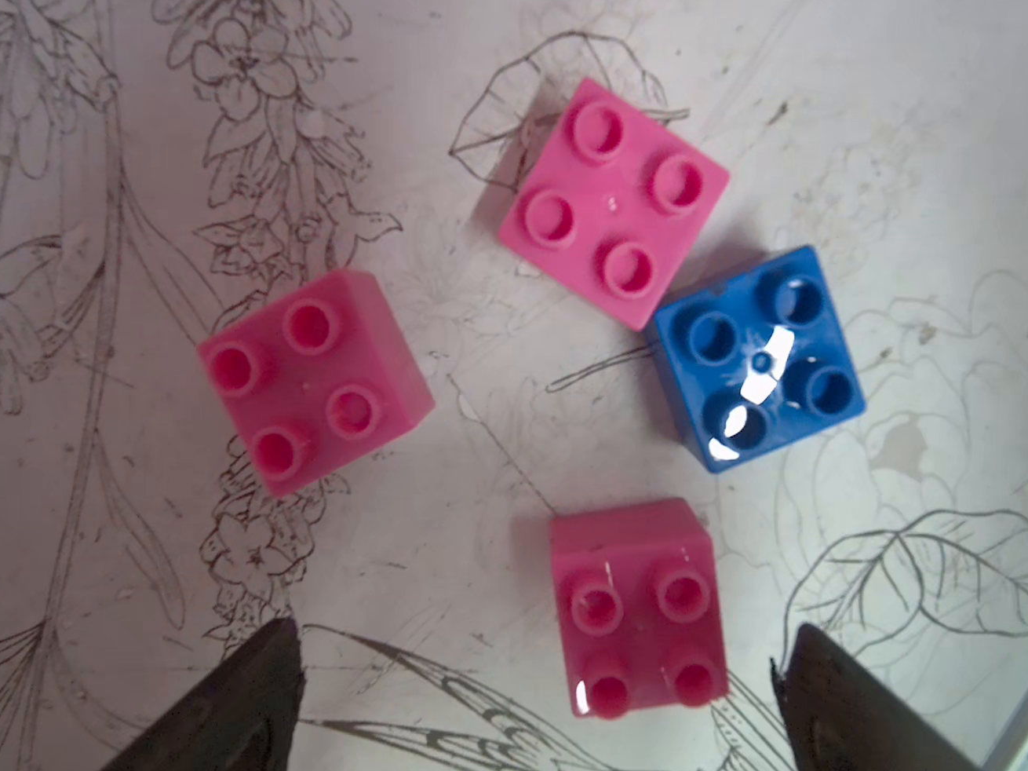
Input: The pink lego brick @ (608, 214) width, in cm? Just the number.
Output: 3.1
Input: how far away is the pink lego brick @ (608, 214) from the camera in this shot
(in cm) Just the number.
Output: 9.6
